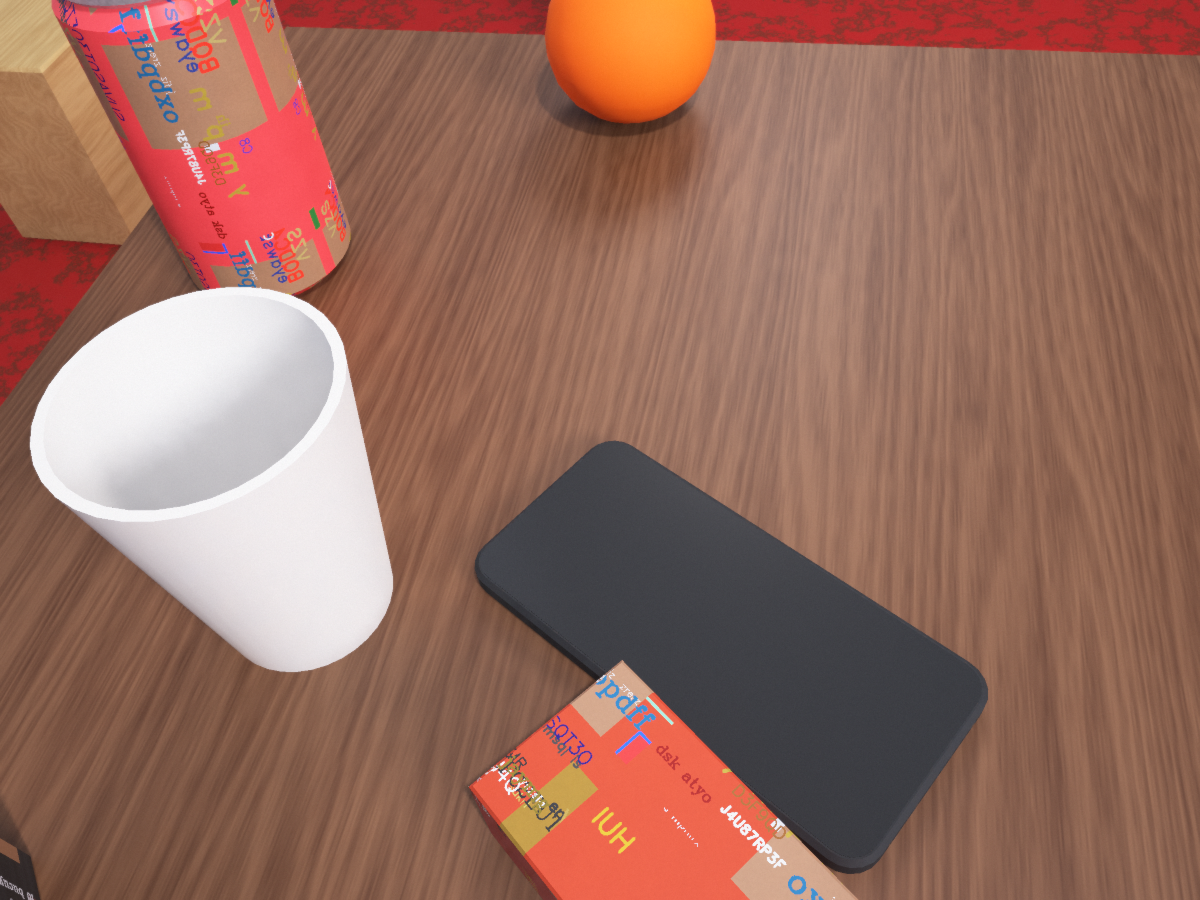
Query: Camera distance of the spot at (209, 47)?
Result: 31.7 centimetres
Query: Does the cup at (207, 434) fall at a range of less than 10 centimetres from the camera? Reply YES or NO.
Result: NO
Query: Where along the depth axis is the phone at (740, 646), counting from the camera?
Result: 28.1 centimetres
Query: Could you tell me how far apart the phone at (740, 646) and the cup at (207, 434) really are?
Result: 16.5 centimetres
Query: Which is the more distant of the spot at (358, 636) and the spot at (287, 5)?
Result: The spot at (287, 5)
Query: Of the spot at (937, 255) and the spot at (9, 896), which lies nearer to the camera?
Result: The spot at (9, 896)
